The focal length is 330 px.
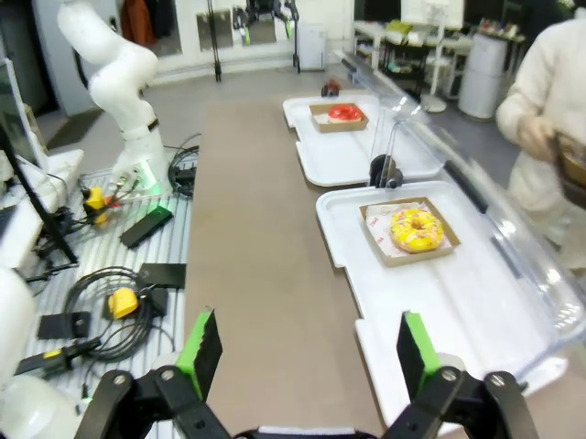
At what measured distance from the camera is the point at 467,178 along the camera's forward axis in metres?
0.358

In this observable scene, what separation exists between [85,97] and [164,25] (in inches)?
53.05

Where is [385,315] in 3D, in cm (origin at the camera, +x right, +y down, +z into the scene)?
(13.1, 12.8, 45.2)

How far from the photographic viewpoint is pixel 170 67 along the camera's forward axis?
11.686 ft

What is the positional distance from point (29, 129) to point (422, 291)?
1021 millimetres

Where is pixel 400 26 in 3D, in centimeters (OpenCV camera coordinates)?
(100.9, -189.7, 263.7)

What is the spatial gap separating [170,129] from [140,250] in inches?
89.06

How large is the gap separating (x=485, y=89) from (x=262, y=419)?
3436 mm

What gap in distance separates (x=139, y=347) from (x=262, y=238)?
1.081 feet

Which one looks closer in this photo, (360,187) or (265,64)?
(360,187)

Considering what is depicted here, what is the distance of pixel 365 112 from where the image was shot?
3.045 ft

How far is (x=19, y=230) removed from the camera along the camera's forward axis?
734mm

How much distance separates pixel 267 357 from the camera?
42.2cm

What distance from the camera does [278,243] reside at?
572 millimetres

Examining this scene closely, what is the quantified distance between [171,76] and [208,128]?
11.180 ft

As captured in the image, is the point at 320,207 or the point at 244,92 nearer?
the point at 320,207

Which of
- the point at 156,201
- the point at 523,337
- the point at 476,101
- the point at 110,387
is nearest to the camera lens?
the point at 110,387

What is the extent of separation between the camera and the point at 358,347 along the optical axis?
426 mm

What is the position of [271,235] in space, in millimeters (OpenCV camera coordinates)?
(-40, 15, 588)

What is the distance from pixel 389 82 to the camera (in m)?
0.676

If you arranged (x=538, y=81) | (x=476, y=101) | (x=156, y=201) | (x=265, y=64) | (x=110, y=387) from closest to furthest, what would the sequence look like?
(x=110, y=387), (x=538, y=81), (x=156, y=201), (x=476, y=101), (x=265, y=64)

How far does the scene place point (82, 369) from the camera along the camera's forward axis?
20.47 inches

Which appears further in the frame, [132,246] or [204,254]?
[132,246]
